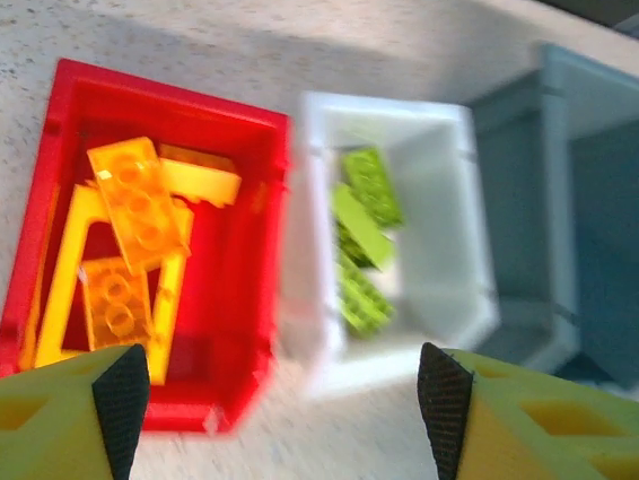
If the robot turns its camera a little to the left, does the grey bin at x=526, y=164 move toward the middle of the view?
no
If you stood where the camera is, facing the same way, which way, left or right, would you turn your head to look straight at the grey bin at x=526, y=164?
right
